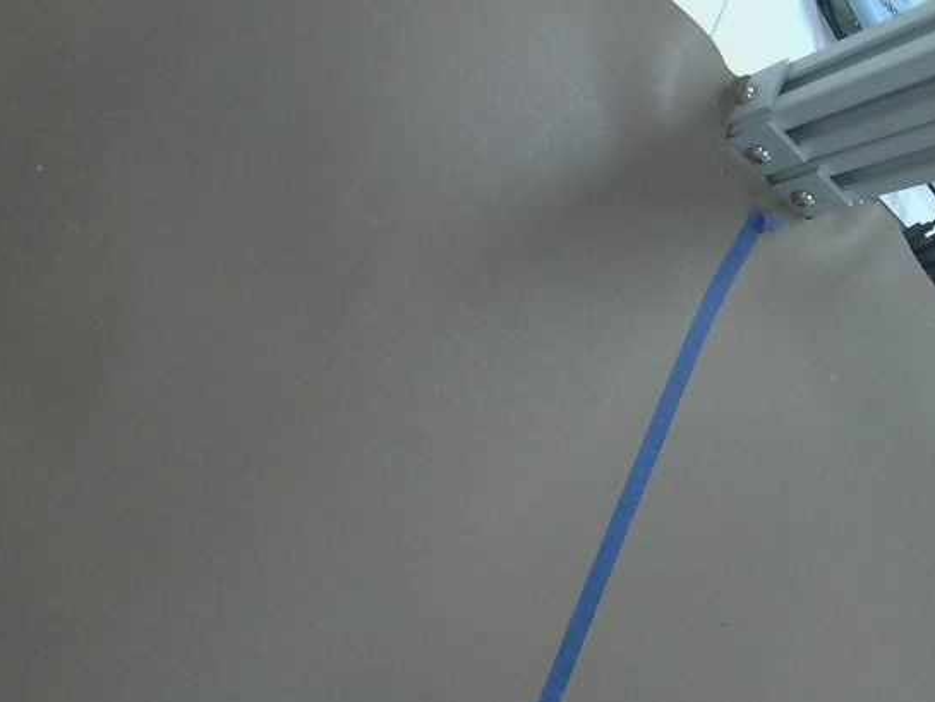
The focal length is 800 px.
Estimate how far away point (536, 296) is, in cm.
30.7
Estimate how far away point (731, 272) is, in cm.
35.6
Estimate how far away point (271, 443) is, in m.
0.259
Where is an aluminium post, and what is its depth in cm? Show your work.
Position in the image: (838, 102)
Edge pixels: (859, 34), (899, 189)
Size in the image = sqrt((899 - 859)**2 + (189 - 34)**2) = 160 px
True size ~ 6.6 cm
Depth = focal length * true size / size in the image = 800 * 6.6 / 160 = 33.0 cm
